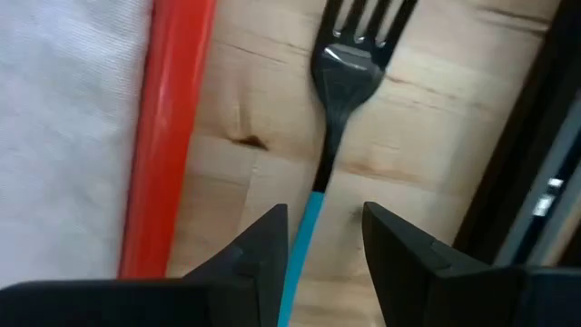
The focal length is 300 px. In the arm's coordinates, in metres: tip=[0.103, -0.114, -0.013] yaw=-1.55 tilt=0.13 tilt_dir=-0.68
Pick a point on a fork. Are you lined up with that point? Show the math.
Fork: at (349, 59)
Going straight down, the gripper lands at: (324, 213)
Gap right in the image ~ 0.006 m
Gap up in the image ~ 0.055 m
Image right, in the arm's axes = (cos(yaw), sin(yaw)) = (cos(-1.55), sin(-1.55)) = (0.021, -1.000)
Image up, in the arm's axes = (-sin(yaw), cos(yaw)) = (1.000, 0.021)
Move = gap right * image right + gap up * image up = 0.006 * (0.021, -1.000) + 0.055 * (1.000, 0.021) = (0.055, -0.005) m
Target = tip + move = (0.103, -0.114) + (0.055, -0.005) = (0.158, -0.119) m
Distance to move = sqrt(0.055**2 + (-0.005)**2) = 0.055 m
Lined up (within 0.02 m)? 0.055 >= 0.02, so no
